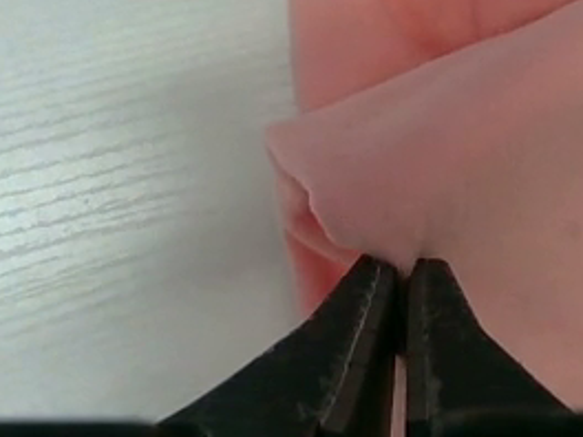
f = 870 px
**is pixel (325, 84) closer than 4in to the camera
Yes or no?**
no

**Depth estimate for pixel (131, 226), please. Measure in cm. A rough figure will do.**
approximately 24cm

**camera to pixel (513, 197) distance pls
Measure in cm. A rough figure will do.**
approximately 18cm

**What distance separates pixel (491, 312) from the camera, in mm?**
approximately 189mm

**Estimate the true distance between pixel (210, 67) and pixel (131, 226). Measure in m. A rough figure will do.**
approximately 0.05m

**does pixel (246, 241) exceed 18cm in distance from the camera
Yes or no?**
yes

